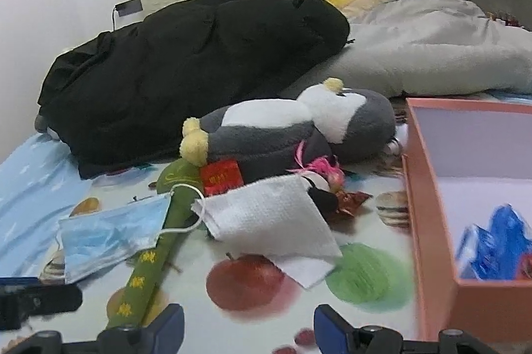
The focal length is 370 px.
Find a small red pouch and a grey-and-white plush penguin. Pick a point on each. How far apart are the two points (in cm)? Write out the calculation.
Small red pouch: pixel (222, 176), depth ≈ 46.6 cm
Grey-and-white plush penguin: pixel (292, 132), depth ≈ 47.6 cm
Difference across the image ≈ 11.1 cm
Depth difference = 47.6 − 46.6 = 1.0 cm
Distance = √(difference across the image² + depth difference²) = √(11.1² + 1.0²) = 11.1 cm
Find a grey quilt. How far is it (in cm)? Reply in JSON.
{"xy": [465, 53], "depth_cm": 61.7}
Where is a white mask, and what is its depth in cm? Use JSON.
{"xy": [268, 221], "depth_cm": 37.5}
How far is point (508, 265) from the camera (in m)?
0.283
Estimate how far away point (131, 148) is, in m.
0.642
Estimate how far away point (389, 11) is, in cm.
112.4
